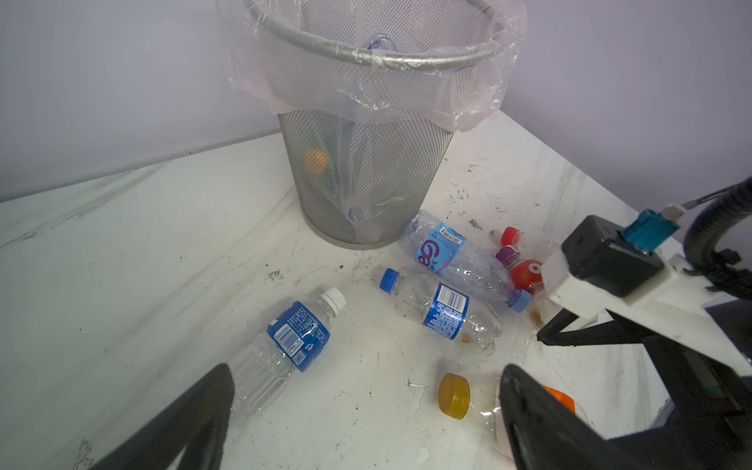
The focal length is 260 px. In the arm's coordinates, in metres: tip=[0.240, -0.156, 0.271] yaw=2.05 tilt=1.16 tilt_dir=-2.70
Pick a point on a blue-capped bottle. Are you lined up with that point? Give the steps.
Blue-capped bottle: at (443, 312)
Where the gripper would land if it went straight down: (346, 441)
Gap right in the image: about 0.113 m
Gap up in the image: about 0.116 m
Image right, in the arm's axes = (cos(yaw), sin(yaw)) = (cos(2.05), sin(2.05)) = (-0.461, 0.887)
Image up, in the arm's axes = (-sin(yaw), cos(yaw)) = (-0.887, -0.461)
Move = gap right * image right + gap up * image up = 0.113 * (-0.461, 0.887) + 0.116 * (-0.887, -0.461) = (-0.155, 0.047) m
Target = tip + move = (0.240, -0.156) + (-0.155, 0.047) = (0.085, -0.109) m
Distance to move = sqrt((-0.155)^2 + 0.047^2) = 0.162 m
Lined up (within 0.02 m)? 0.162 >= 0.02, so no
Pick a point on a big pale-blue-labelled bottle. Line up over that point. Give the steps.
Big pale-blue-labelled bottle: at (443, 247)
Where the gripper would land if it went straight down: (346, 441)
Gap right in the image: about 0.129 m
Gap up in the image: about 0.207 m
Image right, in the arm's axes = (cos(yaw), sin(yaw)) = (cos(2.05), sin(2.05)) = (-0.461, 0.887)
Image up, in the arm's axes = (-sin(yaw), cos(yaw)) = (-0.887, -0.461)
Move = gap right * image right + gap up * image up = 0.129 * (-0.461, 0.887) + 0.207 * (-0.887, -0.461) = (-0.243, 0.019) m
Target = tip + move = (0.240, -0.156) + (-0.243, 0.019) = (-0.003, -0.137) m
Distance to move = sqrt((-0.243)^2 + 0.019^2) = 0.244 m
Lined up before moving (within 0.02 m)? 0.244 >= 0.02, so no
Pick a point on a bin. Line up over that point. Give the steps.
Bin: at (367, 171)
Where the gripper would land if it went straight down: (346, 441)
Gap right in the image: about 0.008 m
Gap up in the image: about 0.215 m
Image right, in the arm's axes = (cos(yaw), sin(yaw)) = (cos(2.05), sin(2.05)) = (-0.461, 0.887)
Image up, in the arm's axes = (-sin(yaw), cos(yaw)) = (-0.887, -0.461)
Move = gap right * image right + gap up * image up = 0.008 * (-0.461, 0.887) + 0.215 * (-0.887, -0.461) = (-0.194, -0.092) m
Target = tip + move = (0.240, -0.156) + (-0.194, -0.092) = (0.046, -0.248) m
Distance to move = sqrt((-0.194)^2 + (-0.092)^2) = 0.215 m
Lined up before moving (within 0.02 m)? 0.215 >= 0.02, so no
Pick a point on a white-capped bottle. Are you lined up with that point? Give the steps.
White-capped bottle: at (292, 337)
Where the gripper would land if it went straight down: (346, 441)
Gap right in the image: about -0.064 m
Gap up in the image: about 0.081 m
Image right, in the arm's axes = (cos(yaw), sin(yaw)) = (cos(2.05), sin(2.05)) = (-0.461, 0.887)
Image up, in the arm's axes = (-sin(yaw), cos(yaw)) = (-0.887, -0.461)
Move = gap right * image right + gap up * image up = -0.064 * (-0.461, 0.887) + 0.081 * (-0.887, -0.461) = (-0.042, -0.094) m
Target = tip + move = (0.240, -0.156) + (-0.042, -0.094) = (0.198, -0.250) m
Distance to move = sqrt((-0.042)^2 + (-0.094)^2) = 0.103 m
Lined up (within 0.02 m)? 0.103 >= 0.02, so no
